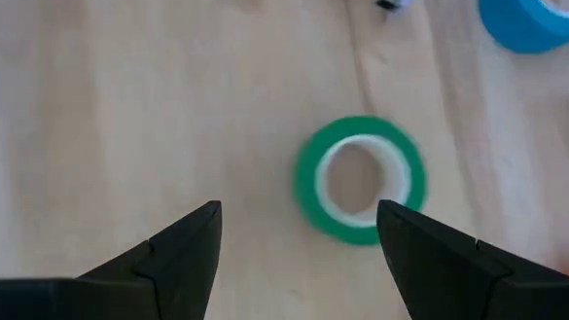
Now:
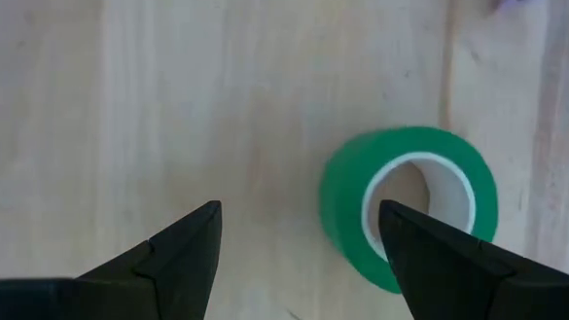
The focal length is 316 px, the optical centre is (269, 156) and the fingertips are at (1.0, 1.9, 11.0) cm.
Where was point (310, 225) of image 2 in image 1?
[289, 209]
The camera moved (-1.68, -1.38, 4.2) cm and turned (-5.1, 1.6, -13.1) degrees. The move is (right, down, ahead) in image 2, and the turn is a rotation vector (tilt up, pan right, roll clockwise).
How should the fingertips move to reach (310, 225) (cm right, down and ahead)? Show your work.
Same point in image 1: (289, 209)
Lens distortion: small
Corrected for the turn = (289, 209) rotated by (5.1, -1.6, 13.1) degrees = (271, 183)
Parallax in y = 183 − 225 = -42 px
Pixels from centre = 183 − 156 = 27 px
Depth = (focal length × move down − pixels from centre × move ahead) / parallax = (316 × (-1.38) − 27 × 4.2) / (-42) = (-436.08 − 113.4) / (-42) = -549.48 / (-42) = 13.1 cm
Right of the camera = (x − centre x) × depth / focal length = (310 − 269) × 13.1 / 316 = 1.7 cm
Down from the camera = (y − centre y) × depth / focal length = (225 − 156) × 13.1 / 316 = 2.9 cm
From the fingertips = (right, down, depth) − fingertips = (1.7, 2.9, 13.1) − (1.0, 1.9, 11.0) = (0.7, 1.0, 2.1) cm
Would the fingertips close on that exact spot? no
